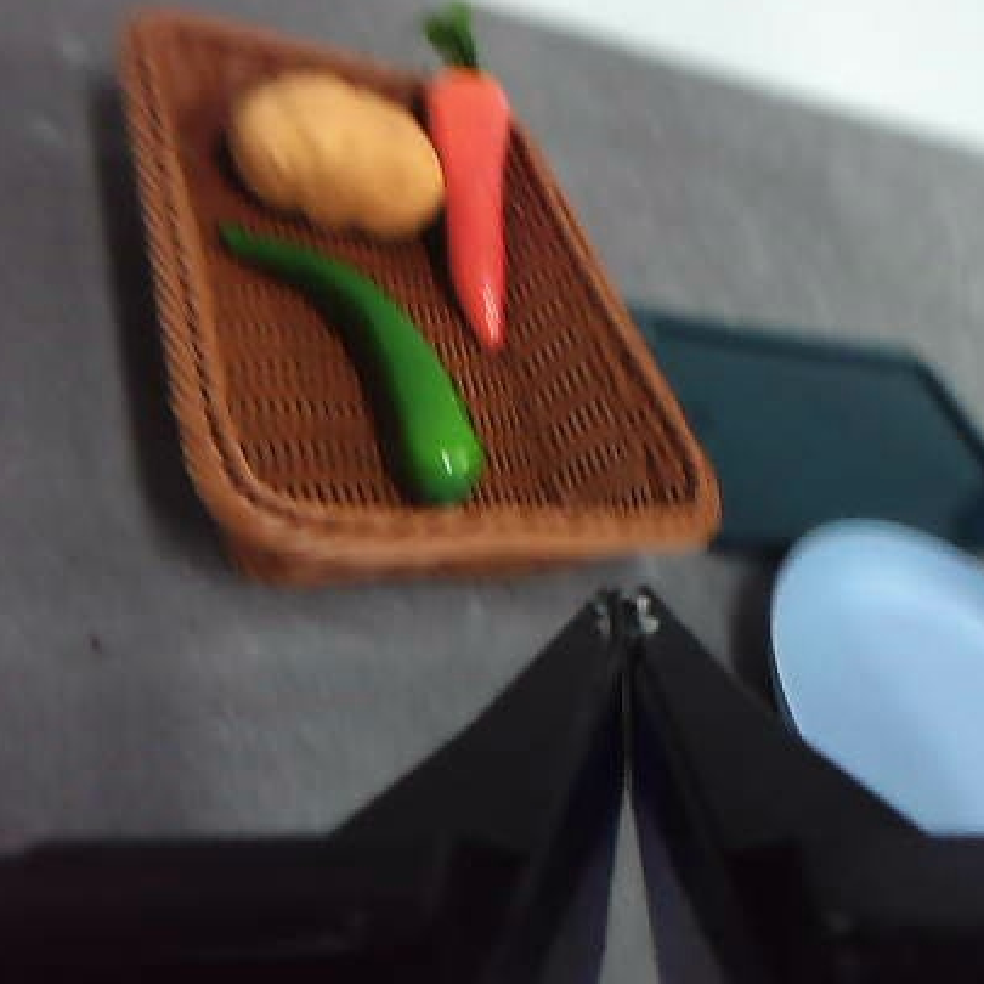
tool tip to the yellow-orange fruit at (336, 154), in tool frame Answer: I can touch the yellow-orange fruit at (336, 154) with my fingertips by moving 12.2 centimeters to the left, 0.7 centimeters up and 35.9 centimeters forward.
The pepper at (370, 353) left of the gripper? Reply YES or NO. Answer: YES
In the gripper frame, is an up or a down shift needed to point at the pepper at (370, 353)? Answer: To aim directly at the pepper at (370, 353), the end effector must shift, in its own frame, down.
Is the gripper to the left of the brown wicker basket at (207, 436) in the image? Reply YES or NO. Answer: NO
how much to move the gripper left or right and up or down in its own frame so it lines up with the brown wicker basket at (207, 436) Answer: To center the brown wicker basket at (207, 436) on the tool axis, the gripper moves 12.2 centimeters to the left and 5.0 centimeters down.
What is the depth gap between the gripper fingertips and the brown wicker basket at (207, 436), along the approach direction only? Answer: Depth-wise, along the approach, the brown wicker basket at (207, 436) lies in front of the fingers by 18.4 centimeters.
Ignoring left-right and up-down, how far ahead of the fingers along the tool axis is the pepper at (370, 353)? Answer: Only counting the approach direction, the pepper at (370, 353) is forward of the fingertip plane by 29.4 centimeters.
